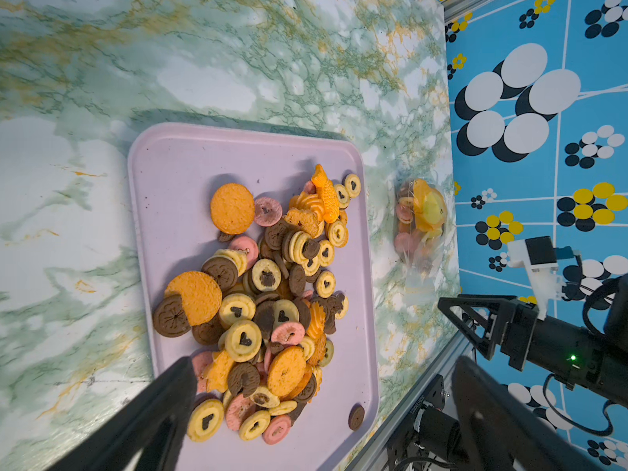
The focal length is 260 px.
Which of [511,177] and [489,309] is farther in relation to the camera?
[511,177]

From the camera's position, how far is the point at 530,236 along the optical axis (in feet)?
1.924

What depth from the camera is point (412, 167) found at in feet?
1.599

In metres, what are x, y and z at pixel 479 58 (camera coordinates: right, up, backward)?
(0.382, 0.383, -0.583)

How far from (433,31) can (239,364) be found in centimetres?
67.3

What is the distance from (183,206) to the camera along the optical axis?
0.734 ft

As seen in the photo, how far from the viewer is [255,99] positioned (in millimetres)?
266

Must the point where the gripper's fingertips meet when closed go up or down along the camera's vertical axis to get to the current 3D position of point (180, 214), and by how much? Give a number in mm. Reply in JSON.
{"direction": "up", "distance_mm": 62}

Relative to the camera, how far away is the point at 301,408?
0.989 ft

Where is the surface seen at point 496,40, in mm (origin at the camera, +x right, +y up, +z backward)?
(403, 404, -555)

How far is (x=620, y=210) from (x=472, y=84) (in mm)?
373

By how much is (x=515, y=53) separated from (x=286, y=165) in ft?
1.956

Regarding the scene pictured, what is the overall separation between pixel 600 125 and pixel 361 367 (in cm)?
59.8

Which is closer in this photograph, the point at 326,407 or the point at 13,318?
the point at 13,318

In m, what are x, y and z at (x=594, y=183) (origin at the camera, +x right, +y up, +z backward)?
(0.540, 0.094, -0.494)

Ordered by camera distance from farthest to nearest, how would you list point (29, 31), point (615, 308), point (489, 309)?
point (489, 309), point (615, 308), point (29, 31)

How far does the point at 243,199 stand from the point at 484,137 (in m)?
0.622

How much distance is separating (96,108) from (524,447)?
0.270m

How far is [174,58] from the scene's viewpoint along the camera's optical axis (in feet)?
0.702

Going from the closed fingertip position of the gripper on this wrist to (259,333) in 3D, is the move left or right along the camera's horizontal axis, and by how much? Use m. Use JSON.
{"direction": "left", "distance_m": 0.049}

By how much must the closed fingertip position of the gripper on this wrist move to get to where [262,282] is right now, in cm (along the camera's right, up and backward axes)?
(-5.0, 0.5, -15.5)

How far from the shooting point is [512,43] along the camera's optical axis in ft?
1.760

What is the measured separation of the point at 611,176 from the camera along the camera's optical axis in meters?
0.474

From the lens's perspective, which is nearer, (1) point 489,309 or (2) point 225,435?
(2) point 225,435

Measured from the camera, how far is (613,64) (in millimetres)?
445

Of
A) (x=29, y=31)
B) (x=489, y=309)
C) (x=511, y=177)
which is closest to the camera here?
(x=29, y=31)

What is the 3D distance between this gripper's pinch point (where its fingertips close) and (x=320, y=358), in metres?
0.237
